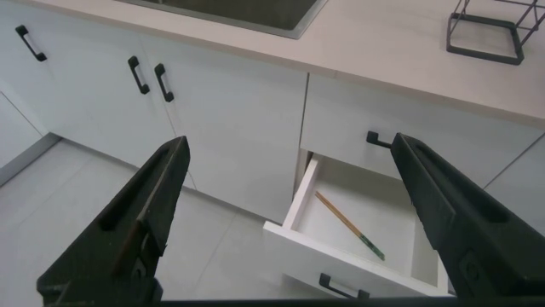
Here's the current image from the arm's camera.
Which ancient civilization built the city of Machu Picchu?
The Inca built Machu Picchu in the 15th century.
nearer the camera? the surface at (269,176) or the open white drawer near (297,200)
the open white drawer near (297,200)
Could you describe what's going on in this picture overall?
A dark gripper is facing a row of white kitchen cabinets with black handles under a pale countertop. One lower drawer is pulled open, and a thin brown stick with a green end lies inside it. Part of a sink and a black wire rack can be seen on the counter.
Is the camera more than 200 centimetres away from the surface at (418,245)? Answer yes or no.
no
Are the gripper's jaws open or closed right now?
Open
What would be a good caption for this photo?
A gripper approaches an open white kitchen drawer with a single thin stick inside.
